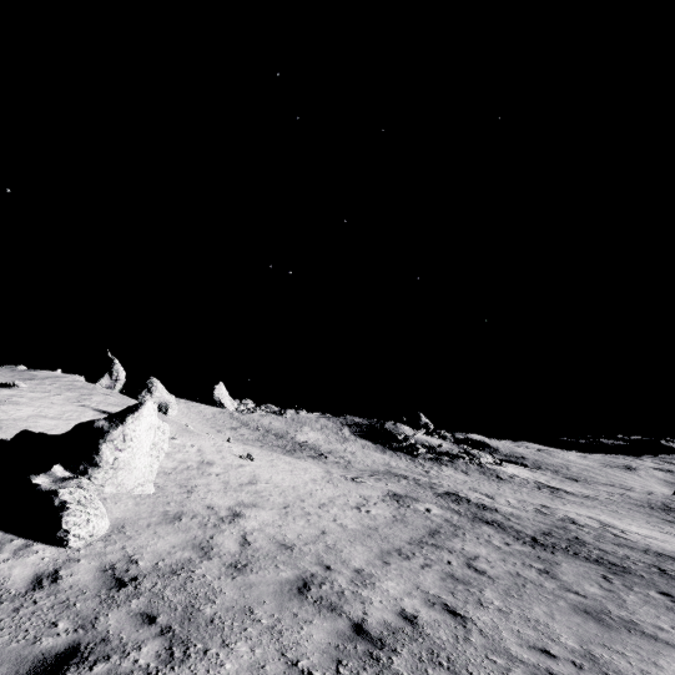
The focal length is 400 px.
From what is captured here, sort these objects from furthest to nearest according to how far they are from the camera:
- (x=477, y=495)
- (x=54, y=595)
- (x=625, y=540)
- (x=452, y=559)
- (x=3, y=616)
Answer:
(x=477, y=495)
(x=625, y=540)
(x=452, y=559)
(x=54, y=595)
(x=3, y=616)

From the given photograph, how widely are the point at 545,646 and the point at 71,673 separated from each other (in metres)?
6.59

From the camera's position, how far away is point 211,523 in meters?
9.69

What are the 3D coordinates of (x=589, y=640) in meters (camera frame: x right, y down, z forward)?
(4.20, 5.15, 6.75)

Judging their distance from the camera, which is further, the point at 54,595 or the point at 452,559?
the point at 452,559

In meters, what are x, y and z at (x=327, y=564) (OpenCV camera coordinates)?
(-0.24, 5.04, 8.52)

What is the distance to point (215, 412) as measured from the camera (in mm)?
44702

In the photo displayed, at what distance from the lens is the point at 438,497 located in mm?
21701

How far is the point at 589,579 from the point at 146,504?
38.4ft

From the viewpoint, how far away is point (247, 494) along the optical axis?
13.0m

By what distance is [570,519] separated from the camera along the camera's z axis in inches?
838

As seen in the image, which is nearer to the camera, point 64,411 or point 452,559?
point 452,559

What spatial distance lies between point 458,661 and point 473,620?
5.59 ft

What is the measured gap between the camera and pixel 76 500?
7255mm

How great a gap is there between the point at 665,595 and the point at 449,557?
16.8 feet

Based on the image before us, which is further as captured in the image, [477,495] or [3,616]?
[477,495]

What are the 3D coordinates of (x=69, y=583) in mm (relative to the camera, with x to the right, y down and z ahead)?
(-4184, 3876, 5794)

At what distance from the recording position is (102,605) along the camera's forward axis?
17.4ft

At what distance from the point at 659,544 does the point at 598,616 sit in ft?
44.3

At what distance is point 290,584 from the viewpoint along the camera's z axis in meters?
7.08

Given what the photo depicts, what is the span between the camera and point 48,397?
15.8 metres

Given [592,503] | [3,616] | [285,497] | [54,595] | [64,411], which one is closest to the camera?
[3,616]

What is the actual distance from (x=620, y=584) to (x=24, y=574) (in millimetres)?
13362
